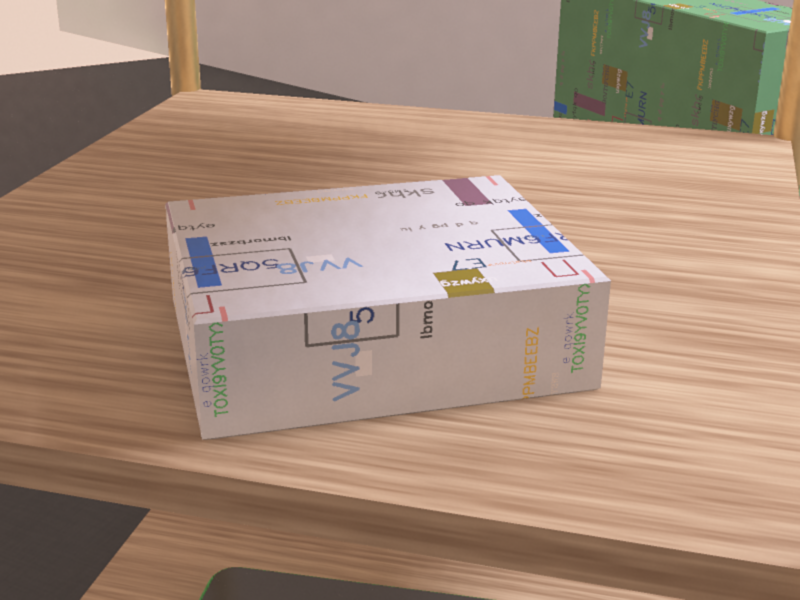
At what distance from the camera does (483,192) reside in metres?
0.31

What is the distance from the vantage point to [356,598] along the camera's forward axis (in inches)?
18.57

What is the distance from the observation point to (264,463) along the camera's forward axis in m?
0.24

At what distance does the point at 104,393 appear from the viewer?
0.27m

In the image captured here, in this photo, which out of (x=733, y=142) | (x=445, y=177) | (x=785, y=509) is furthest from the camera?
(x=733, y=142)

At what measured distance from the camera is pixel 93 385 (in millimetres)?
275

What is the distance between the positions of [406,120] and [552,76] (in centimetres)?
351.4

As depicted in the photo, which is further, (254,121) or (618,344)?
(254,121)

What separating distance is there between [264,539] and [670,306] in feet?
0.87

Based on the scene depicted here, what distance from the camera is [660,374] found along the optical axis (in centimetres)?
28.3

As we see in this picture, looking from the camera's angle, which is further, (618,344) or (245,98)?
(245,98)

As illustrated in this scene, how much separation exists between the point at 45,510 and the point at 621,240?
0.33 m

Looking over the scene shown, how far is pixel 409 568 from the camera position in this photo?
0.50 metres

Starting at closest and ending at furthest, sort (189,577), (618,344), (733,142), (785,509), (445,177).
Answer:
1. (785,509)
2. (618,344)
3. (445,177)
4. (733,142)
5. (189,577)

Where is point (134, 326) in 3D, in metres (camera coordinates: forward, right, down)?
(0.304, -0.070, 0.007)

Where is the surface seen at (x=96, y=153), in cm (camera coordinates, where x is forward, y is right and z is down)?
(43.7, -11.5, -5.5)

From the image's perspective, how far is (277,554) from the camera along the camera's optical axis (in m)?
0.51

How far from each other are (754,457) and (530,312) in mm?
58

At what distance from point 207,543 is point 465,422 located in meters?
0.29

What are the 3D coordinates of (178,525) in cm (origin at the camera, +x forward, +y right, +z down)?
(52.9, -10.1, 10.3)

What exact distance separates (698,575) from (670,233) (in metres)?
0.17

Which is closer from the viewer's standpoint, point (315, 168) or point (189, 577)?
point (315, 168)

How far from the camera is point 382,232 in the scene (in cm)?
28.6
